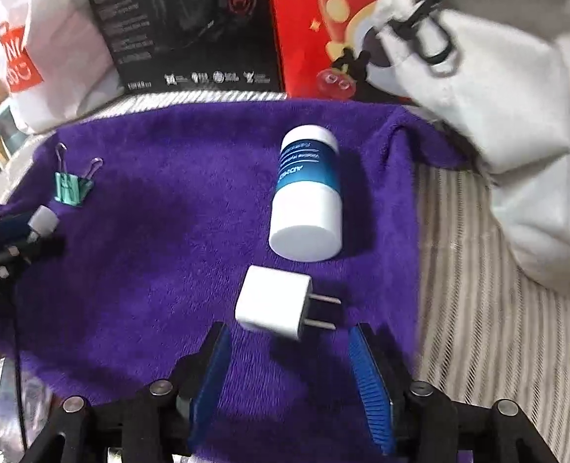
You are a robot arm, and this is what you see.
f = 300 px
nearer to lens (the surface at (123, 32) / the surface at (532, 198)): the surface at (532, 198)
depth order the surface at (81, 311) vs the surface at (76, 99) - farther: the surface at (76, 99)
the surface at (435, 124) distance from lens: 17.5 cm
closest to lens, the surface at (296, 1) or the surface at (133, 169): the surface at (296, 1)
